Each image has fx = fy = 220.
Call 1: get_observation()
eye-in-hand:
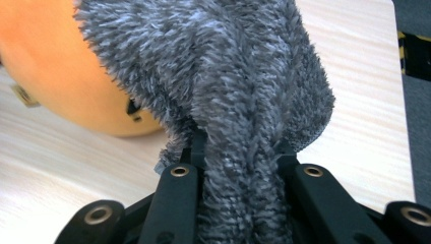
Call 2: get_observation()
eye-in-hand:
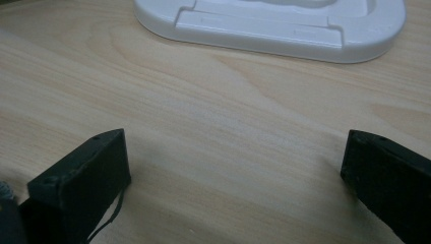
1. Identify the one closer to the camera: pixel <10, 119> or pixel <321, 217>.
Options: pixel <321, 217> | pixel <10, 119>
pixel <321, 217>
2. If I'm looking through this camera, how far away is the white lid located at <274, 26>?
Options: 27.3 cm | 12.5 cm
12.5 cm
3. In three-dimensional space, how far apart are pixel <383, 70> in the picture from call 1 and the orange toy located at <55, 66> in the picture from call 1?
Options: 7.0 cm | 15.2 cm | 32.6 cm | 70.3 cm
32.6 cm
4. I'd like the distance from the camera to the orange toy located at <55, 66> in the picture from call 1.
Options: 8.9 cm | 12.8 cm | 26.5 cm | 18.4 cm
12.8 cm
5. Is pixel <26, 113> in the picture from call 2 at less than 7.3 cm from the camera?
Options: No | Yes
No
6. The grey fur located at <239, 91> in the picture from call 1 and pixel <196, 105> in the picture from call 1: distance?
1.6 cm
